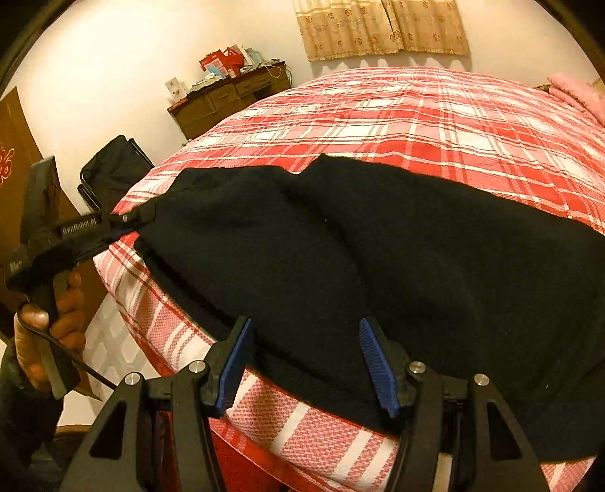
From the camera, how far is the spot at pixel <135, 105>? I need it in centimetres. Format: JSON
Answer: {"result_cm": 123.3}
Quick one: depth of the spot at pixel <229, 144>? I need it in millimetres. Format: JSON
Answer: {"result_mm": 367}
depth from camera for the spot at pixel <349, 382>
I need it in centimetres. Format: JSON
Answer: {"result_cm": 10.4}
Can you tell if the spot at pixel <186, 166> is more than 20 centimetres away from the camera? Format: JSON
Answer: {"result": true}
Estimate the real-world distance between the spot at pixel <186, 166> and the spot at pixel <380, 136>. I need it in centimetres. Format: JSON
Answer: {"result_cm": 31.7}
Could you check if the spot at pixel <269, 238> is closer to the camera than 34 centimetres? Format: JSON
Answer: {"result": true}
